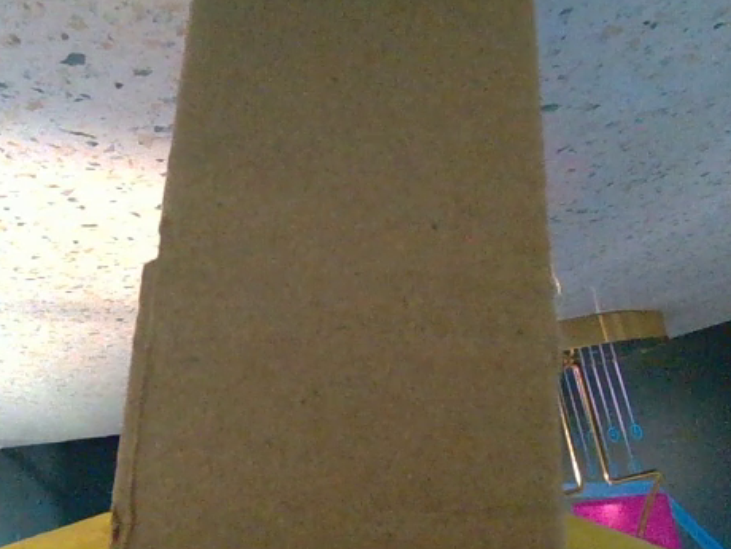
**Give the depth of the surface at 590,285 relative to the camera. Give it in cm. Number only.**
34.7

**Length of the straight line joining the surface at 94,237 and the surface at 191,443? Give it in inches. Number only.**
5.4

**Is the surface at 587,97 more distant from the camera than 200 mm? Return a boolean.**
false

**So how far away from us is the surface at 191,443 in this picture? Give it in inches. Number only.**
2.3

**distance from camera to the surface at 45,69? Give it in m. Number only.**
0.107

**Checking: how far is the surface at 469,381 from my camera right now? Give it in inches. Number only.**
2.5

